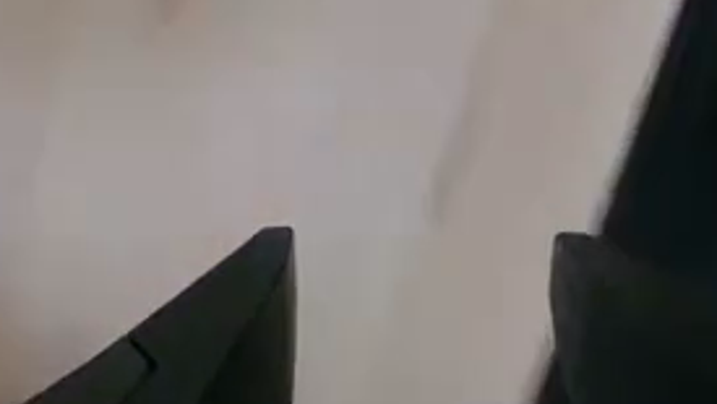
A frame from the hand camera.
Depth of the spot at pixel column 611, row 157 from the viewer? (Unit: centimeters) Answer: 21.9
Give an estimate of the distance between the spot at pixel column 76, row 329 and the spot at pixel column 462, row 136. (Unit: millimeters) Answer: 98
